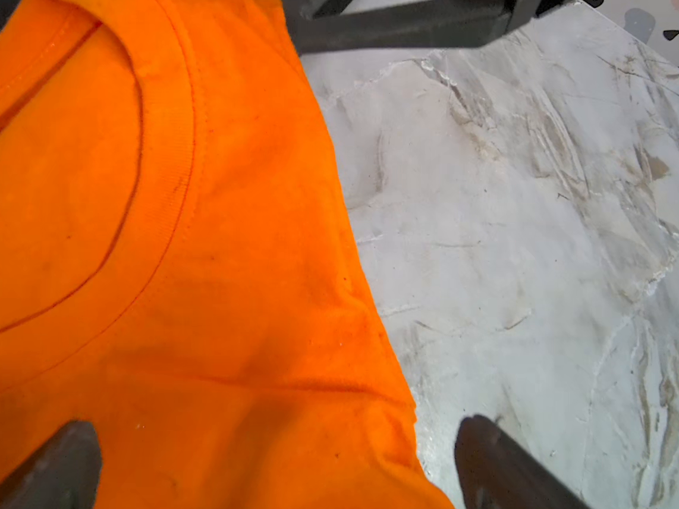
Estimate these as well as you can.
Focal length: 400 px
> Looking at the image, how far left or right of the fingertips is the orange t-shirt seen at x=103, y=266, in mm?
Left 54 mm.
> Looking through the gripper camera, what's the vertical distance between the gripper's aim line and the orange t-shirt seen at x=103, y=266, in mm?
Up 18 mm.
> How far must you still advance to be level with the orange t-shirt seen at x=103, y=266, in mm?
39 mm.
